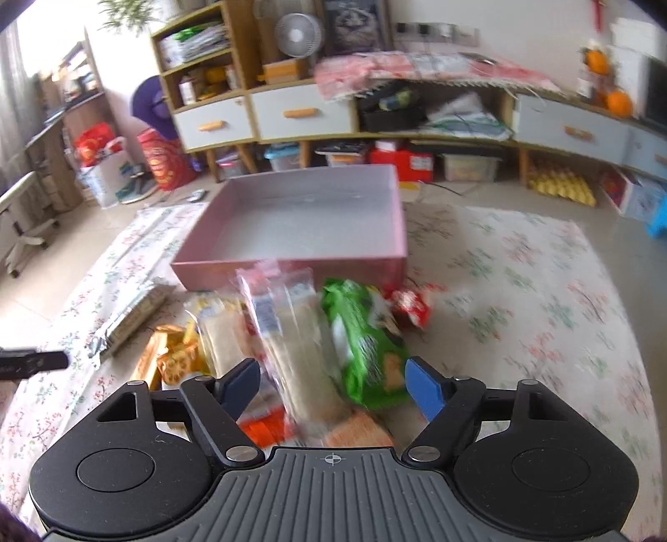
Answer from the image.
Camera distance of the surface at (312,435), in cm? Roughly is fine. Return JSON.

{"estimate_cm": 22}

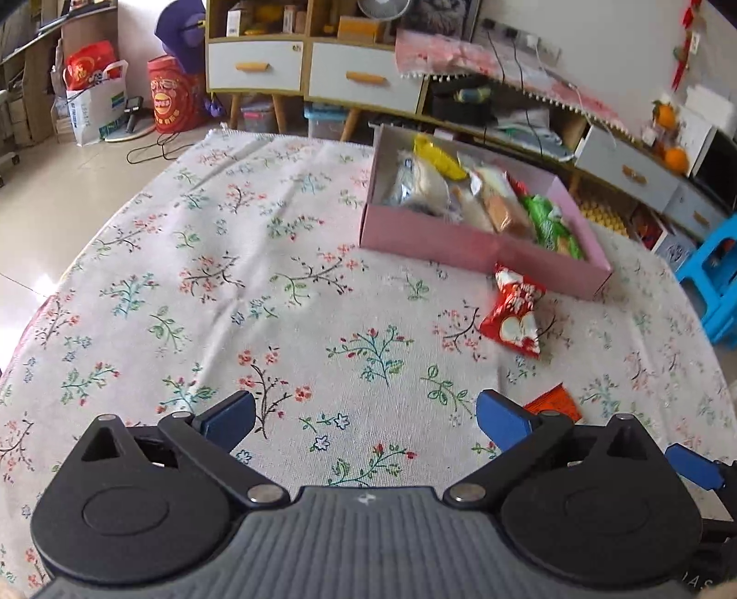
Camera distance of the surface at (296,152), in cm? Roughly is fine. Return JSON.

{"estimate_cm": 39}

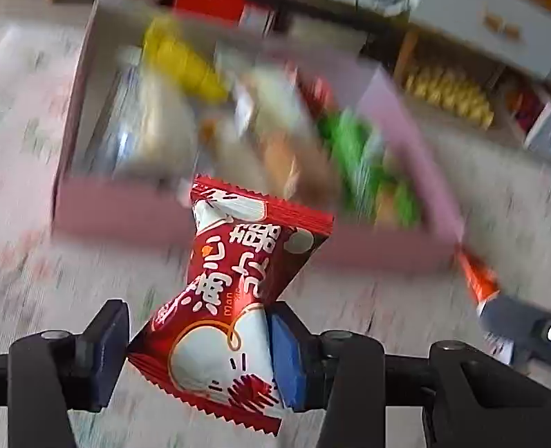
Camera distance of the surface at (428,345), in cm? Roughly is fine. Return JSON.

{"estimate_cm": 30}

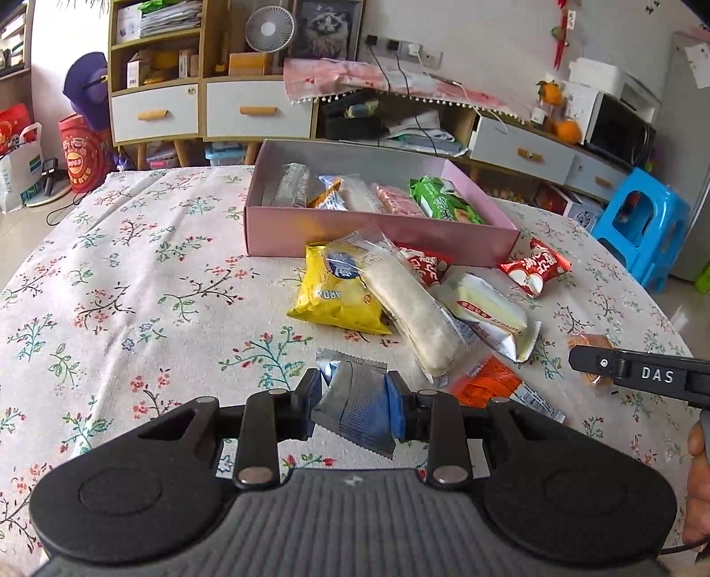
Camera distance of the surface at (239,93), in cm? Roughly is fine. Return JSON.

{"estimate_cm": 86}

